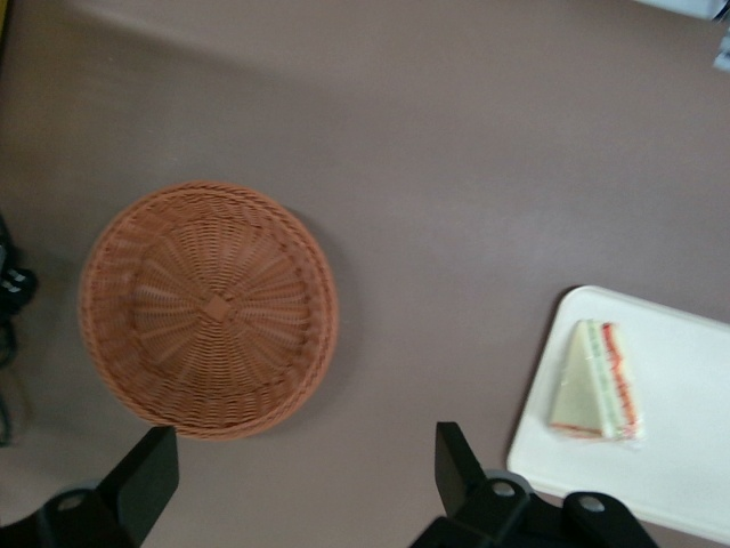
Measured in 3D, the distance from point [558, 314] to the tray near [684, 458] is 9.8 in.
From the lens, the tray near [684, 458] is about 22.1 in away.
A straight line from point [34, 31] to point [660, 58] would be 29.4 in long.
